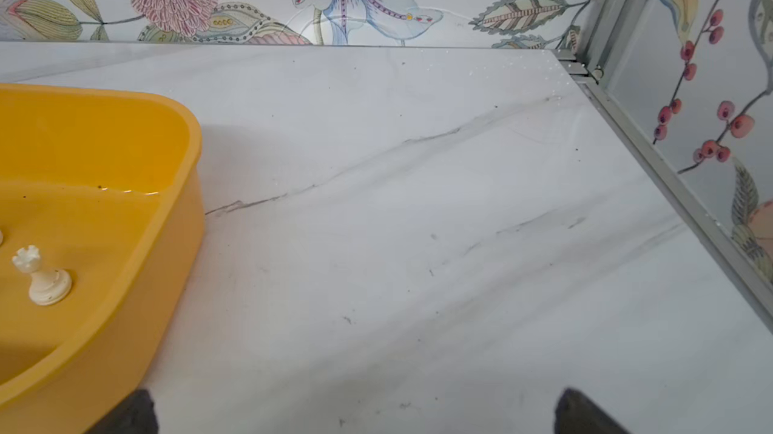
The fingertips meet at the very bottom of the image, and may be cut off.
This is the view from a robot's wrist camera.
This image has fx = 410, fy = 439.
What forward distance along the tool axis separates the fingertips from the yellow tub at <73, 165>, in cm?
17.6 cm
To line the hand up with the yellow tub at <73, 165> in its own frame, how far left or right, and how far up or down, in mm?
left: 174 mm; down: 22 mm
